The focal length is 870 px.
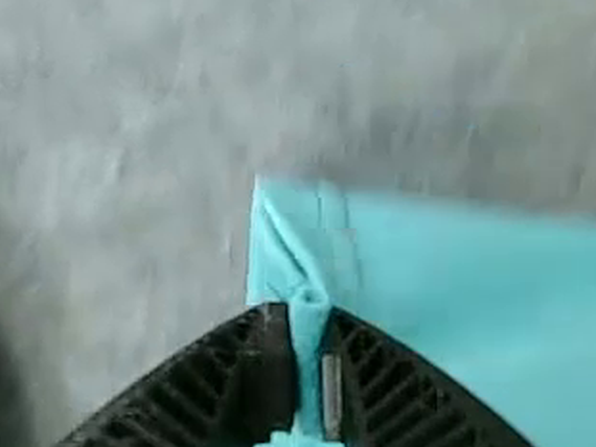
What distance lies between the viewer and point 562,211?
237mm

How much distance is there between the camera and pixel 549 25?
0.771 ft

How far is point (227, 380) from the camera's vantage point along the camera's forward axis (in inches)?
4.50

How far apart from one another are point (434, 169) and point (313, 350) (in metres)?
0.115

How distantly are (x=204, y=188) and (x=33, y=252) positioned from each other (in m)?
0.049

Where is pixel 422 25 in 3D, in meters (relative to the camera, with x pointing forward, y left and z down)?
(0.236, -0.034, -0.054)

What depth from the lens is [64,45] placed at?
23.9cm

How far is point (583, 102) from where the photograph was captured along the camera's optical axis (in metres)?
0.235

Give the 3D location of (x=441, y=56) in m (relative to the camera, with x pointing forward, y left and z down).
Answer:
(0.236, -0.039, -0.046)

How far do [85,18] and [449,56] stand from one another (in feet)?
0.328

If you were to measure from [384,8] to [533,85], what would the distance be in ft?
0.151

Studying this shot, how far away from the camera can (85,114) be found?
23.9 centimetres

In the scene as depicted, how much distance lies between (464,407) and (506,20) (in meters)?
0.157

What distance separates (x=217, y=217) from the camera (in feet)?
0.782

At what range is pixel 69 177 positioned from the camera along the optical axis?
0.239 meters

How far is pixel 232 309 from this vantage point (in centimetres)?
23.9

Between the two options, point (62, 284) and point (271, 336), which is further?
point (62, 284)

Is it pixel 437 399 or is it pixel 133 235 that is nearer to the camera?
pixel 437 399

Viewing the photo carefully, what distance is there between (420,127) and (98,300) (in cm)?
9.9

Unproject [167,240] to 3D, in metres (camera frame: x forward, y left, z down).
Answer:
(0.239, 0.035, 0.005)

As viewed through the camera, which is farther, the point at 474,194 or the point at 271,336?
the point at 474,194
